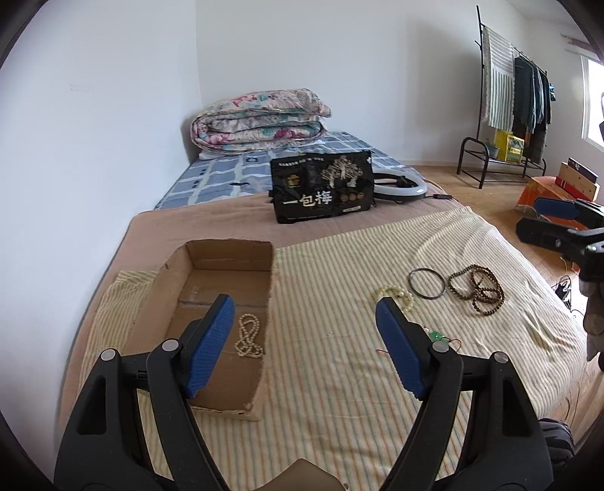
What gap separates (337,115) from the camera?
1577 mm

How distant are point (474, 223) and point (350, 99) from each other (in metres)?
1.444

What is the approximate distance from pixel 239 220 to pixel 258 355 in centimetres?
36.0

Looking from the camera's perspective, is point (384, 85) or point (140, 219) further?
point (384, 85)

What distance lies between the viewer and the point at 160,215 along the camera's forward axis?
0.575m

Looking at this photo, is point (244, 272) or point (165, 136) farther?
point (165, 136)

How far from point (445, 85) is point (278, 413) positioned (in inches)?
95.57

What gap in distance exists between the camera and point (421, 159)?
1898 millimetres

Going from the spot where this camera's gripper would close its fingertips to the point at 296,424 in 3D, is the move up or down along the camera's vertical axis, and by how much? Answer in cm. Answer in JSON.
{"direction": "down", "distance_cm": 16.8}

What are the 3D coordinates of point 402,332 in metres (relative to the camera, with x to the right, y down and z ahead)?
(0.039, 0.037, 0.080)

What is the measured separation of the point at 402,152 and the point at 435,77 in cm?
81.2

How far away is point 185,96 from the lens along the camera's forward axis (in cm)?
100.3

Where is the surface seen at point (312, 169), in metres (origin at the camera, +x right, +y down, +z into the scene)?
(0.022, -0.150, 0.491)

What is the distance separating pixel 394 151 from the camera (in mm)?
1819

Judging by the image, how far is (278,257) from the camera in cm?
42.8

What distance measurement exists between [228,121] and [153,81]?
0.470m

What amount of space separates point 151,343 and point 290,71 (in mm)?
1713

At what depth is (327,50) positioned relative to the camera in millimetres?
1269

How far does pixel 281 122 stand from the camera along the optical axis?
1110 mm

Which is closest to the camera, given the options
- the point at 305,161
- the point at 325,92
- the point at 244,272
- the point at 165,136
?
the point at 244,272

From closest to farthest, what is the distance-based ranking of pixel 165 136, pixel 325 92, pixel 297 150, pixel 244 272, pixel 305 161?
pixel 244 272, pixel 305 161, pixel 165 136, pixel 297 150, pixel 325 92

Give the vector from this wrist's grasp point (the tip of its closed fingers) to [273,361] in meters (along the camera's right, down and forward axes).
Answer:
(-0.036, 0.119, 0.131)

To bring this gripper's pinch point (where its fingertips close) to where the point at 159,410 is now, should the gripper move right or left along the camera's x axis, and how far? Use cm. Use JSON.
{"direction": "left", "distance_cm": 3.9}

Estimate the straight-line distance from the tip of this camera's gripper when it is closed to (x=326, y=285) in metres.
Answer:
0.242

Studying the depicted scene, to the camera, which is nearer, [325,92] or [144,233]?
[144,233]

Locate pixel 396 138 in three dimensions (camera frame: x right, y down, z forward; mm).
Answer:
(802, -857, 1751)

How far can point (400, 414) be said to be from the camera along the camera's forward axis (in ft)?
0.622
